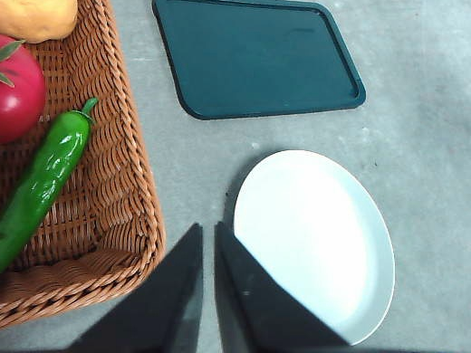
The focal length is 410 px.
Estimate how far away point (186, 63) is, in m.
0.438
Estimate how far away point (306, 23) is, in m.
0.562
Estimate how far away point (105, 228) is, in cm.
31.3
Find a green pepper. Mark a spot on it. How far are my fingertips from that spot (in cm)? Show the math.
Where the fingertips would meet: at (212, 235), depth ≈ 12.3 cm
Green pepper: at (31, 199), depth ≈ 28.3 cm
Ahead = object depth − fingertip depth = 28.3 − 12.3 = 16.0 cm
Right of the fingertips ≈ -12.3 cm
Down from the fingertips ≈ 1.4 cm
Distance = √(ahead² + right² + down²) = √(16.0² + (-12.3)² + 1.4²) = 20.2 cm
